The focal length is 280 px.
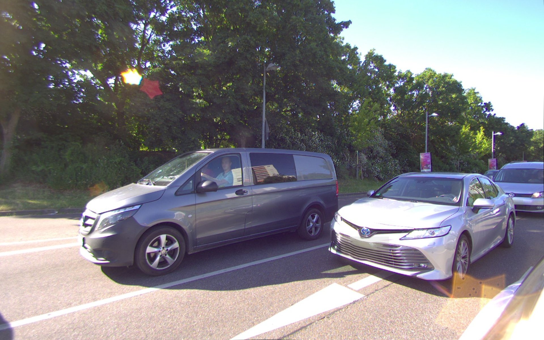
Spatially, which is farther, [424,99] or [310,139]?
[424,99]

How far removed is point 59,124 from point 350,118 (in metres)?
21.4

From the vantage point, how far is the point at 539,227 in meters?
7.27

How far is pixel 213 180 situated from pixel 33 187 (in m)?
10.2

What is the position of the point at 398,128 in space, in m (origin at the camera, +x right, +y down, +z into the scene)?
(13.59, -3.81, 29.37)

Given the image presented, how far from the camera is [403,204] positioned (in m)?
4.33

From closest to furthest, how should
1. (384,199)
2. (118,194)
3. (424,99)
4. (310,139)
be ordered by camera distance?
(118,194)
(384,199)
(310,139)
(424,99)

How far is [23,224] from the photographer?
7106 mm

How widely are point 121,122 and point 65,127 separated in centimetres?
335

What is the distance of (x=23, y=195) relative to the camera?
1028 cm

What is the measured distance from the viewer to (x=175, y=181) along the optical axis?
4172mm

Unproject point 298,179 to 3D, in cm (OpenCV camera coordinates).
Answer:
(61, 25, 568)

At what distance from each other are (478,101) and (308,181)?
54.1m

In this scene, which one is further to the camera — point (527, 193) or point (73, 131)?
point (73, 131)

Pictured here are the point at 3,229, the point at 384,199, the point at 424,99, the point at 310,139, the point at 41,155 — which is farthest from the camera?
the point at 424,99

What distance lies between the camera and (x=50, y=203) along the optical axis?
951cm

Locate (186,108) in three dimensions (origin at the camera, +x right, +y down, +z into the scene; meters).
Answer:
(-3.92, -2.68, 13.38)

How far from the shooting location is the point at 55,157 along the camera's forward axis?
12106 mm

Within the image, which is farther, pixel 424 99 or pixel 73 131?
pixel 424 99

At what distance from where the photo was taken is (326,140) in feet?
78.1

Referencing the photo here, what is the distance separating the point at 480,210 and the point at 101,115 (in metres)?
15.7

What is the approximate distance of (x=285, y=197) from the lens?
540 cm

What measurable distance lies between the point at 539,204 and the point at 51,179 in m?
17.3
